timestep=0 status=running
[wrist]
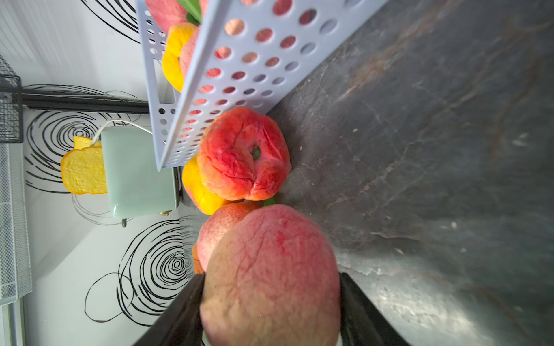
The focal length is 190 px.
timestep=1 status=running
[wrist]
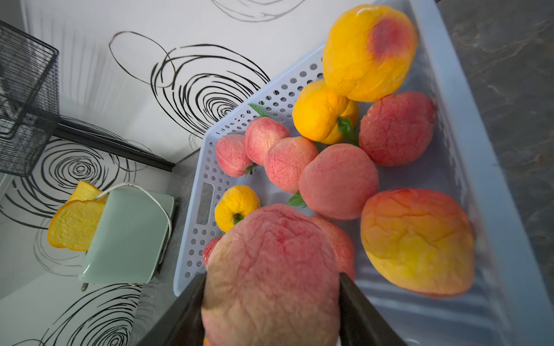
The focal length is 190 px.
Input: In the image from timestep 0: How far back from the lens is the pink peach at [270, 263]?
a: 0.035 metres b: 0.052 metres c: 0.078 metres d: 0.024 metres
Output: c
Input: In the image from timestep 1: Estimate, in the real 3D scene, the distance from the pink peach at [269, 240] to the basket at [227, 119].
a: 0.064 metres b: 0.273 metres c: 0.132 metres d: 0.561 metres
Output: b
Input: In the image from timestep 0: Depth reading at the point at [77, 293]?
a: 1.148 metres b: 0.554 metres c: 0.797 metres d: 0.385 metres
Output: b
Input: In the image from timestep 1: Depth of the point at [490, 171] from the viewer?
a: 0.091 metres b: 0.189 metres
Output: a
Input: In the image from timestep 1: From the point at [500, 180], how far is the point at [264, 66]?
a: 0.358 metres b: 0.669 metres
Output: a
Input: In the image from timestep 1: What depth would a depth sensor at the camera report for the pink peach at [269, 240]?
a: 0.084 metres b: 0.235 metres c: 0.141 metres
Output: a
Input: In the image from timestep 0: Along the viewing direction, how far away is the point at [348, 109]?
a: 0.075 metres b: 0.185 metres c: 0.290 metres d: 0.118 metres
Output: d
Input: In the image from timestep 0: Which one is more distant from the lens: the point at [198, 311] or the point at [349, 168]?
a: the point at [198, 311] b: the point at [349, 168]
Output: b
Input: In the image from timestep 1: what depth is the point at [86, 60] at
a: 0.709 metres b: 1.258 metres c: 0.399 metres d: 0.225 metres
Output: c
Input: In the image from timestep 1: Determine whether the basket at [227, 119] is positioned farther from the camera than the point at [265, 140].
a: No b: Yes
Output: b
